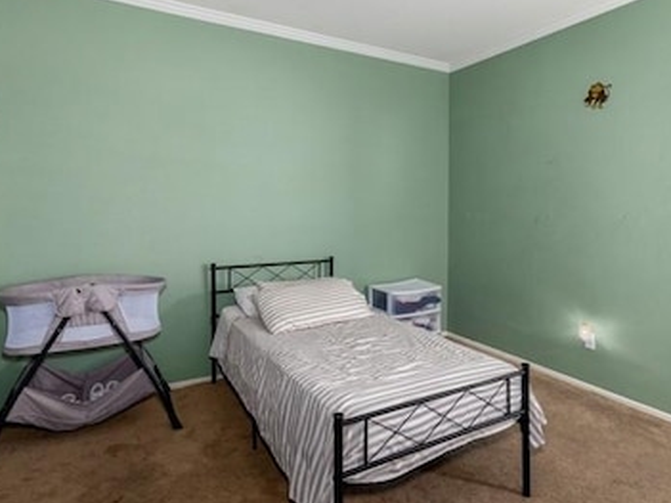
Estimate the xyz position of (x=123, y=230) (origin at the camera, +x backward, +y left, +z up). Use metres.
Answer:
(-3.07, 1.45, 0.17)

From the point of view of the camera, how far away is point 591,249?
10.2 ft

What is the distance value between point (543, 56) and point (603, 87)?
61cm

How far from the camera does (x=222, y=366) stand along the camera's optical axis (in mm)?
3173

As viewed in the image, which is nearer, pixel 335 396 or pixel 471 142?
pixel 335 396

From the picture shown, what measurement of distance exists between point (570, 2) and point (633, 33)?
47 cm

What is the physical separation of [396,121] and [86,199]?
8.65 ft

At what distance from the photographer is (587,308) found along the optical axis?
3.17 m

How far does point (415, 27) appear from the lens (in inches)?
132

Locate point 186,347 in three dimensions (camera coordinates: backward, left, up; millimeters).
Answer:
(-3382, 1089, -673)

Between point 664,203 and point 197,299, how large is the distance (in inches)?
128

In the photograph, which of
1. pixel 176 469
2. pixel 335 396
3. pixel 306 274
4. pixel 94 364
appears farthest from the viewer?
pixel 306 274

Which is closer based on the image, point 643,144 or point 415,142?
point 643,144

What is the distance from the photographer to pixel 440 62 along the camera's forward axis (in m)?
4.16

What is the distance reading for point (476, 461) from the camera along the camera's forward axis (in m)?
2.38

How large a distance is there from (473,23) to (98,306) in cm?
324

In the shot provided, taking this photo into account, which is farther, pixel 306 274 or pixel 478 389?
pixel 306 274

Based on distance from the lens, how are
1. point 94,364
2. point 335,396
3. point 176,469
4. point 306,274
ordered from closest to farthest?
point 335,396
point 176,469
point 94,364
point 306,274

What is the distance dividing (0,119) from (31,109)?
0.17m

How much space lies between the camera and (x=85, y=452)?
2.53 meters

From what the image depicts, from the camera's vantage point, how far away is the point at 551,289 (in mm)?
3417

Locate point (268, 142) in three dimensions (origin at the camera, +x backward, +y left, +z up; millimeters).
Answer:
(-3485, 530, 904)

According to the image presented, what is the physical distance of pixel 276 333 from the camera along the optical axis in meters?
2.73
